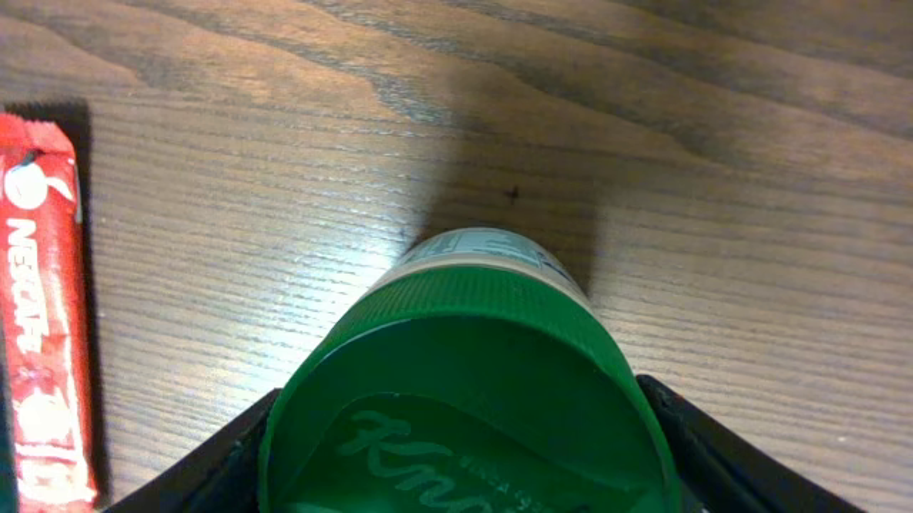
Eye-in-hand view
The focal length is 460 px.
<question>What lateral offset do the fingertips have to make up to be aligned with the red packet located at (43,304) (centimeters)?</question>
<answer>14.1 left</answer>
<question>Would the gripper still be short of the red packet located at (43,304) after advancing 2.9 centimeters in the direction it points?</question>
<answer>yes</answer>
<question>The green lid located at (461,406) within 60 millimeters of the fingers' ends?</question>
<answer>yes</answer>
